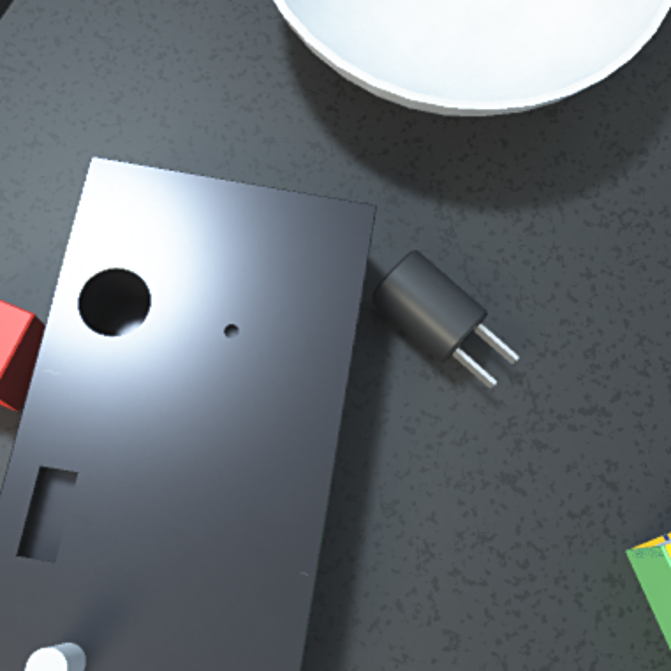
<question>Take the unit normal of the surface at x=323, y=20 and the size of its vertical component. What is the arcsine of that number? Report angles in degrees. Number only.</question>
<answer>49</answer>
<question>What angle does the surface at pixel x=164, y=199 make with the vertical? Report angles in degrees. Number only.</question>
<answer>90</answer>
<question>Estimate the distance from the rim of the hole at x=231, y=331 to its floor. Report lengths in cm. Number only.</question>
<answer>0.4</answer>
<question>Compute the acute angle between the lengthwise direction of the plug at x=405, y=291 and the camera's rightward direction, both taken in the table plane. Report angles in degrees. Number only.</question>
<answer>43</answer>
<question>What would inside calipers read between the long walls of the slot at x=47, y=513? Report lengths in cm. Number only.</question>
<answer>1.2</answer>
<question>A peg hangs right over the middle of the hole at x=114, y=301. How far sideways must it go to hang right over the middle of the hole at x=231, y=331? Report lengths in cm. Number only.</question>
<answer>3.9</answer>
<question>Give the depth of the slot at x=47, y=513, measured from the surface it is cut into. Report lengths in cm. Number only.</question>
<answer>0.8</answer>
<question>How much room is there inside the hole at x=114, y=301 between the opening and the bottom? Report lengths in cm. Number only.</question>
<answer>2.8</answer>
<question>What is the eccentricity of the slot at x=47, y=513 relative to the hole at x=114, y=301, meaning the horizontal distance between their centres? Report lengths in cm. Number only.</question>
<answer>7.0</answer>
